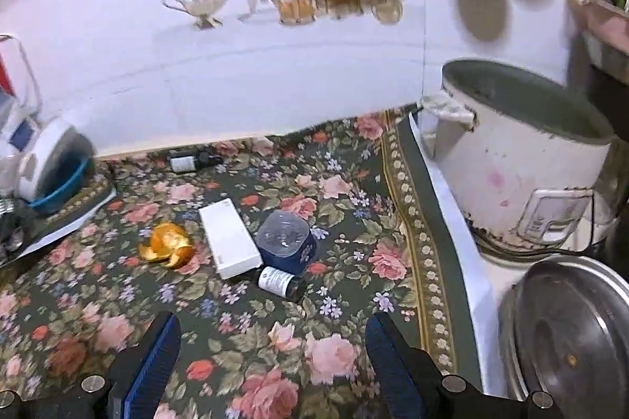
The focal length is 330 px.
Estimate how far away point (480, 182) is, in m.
0.311
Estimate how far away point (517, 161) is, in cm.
25.9
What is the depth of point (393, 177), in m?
0.433
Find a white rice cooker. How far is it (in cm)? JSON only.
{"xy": [520, 149], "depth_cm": 24.9}
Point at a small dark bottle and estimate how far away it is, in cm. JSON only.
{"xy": [186, 163], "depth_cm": 57.2}
